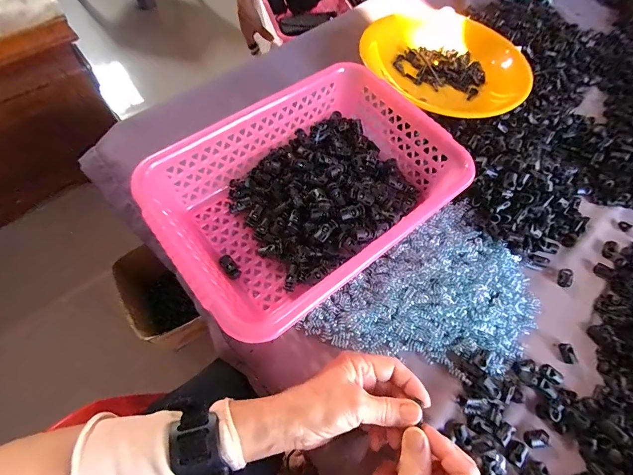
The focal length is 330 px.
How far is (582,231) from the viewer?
0.408 m

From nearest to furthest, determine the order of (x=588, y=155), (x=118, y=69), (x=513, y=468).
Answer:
(x=513, y=468)
(x=588, y=155)
(x=118, y=69)

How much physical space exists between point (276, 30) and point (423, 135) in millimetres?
691

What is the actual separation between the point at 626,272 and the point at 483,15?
1.491 feet

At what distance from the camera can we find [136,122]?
43.7 cm

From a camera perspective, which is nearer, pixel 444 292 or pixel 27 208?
pixel 444 292

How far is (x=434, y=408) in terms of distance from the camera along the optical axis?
312 mm

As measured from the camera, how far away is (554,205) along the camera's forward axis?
0.396 m

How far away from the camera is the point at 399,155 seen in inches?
16.53

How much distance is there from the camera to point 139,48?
4.521 ft

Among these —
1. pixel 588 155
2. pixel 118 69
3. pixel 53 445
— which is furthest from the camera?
pixel 118 69

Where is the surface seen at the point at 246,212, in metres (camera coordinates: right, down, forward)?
(-0.082, -0.029, 0.388)

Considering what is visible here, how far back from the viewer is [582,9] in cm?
64.1

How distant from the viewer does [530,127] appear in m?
0.450

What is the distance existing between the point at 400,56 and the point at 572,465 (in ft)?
1.806

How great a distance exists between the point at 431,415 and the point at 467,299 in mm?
117

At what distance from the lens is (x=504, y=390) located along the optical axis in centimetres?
31.9

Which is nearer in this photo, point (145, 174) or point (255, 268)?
point (145, 174)

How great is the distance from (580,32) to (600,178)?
0.286 metres

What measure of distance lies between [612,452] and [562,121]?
1.294ft

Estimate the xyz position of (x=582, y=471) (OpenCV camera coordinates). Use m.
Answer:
(0.240, 0.210, 0.299)

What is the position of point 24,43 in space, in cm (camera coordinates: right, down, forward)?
(-54.1, -36.0, 61.7)

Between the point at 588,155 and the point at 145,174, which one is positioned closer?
the point at 145,174
